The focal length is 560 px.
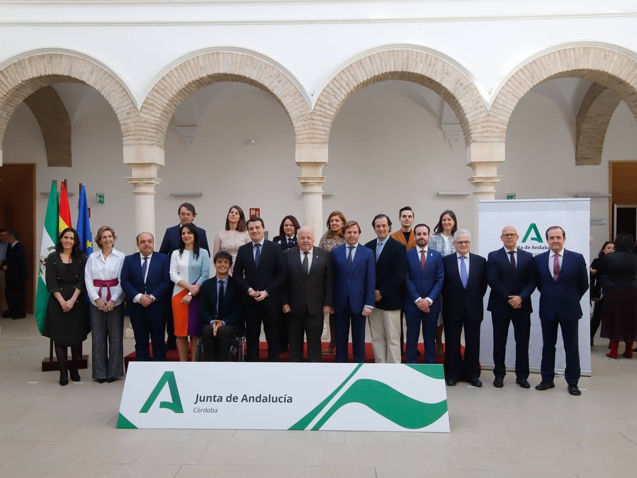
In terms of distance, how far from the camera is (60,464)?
357cm

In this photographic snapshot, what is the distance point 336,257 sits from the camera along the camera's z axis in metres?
5.26

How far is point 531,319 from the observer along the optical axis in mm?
5938

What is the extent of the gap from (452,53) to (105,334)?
18.4ft

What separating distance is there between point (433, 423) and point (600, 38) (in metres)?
5.96

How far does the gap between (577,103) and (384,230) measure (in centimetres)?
675

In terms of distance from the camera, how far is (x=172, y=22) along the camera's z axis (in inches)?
302

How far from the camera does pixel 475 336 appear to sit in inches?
211

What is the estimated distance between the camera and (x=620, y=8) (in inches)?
293

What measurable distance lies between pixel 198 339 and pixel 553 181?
7.66 meters

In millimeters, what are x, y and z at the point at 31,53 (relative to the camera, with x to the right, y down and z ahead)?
(-3966, -2552, 7689)

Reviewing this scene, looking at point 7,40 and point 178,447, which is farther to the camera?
point 7,40

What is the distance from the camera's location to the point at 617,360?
21.7 feet

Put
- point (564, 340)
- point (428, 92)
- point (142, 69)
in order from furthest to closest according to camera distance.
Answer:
point (428, 92)
point (142, 69)
point (564, 340)

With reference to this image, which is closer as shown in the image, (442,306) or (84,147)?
(442,306)

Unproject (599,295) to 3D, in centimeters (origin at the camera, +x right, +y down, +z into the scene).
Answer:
(371, 75, 744)

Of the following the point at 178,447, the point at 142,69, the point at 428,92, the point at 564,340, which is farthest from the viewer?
the point at 428,92

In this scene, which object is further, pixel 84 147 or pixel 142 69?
pixel 84 147

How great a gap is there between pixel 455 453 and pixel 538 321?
2640 mm

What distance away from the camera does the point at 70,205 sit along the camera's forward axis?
1065cm

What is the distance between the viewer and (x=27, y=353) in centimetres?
697

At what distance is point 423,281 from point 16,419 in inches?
145

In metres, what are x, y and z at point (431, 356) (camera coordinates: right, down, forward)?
(1.08, 1.13, 5.37)
